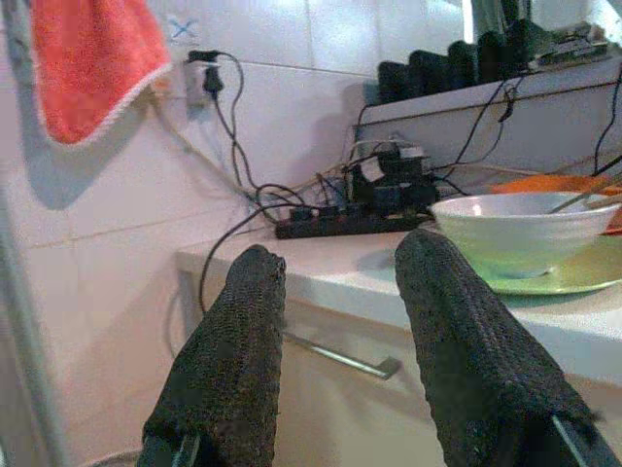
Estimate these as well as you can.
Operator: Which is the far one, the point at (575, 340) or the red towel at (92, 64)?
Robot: red towel at (92, 64)
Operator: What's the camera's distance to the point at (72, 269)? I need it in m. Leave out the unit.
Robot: 0.583
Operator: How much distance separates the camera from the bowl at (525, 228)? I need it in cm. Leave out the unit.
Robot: 31.8
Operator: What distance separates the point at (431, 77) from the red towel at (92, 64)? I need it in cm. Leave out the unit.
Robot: 68.9
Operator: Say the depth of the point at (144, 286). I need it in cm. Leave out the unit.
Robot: 65.8
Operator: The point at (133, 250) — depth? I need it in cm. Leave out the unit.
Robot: 64.2
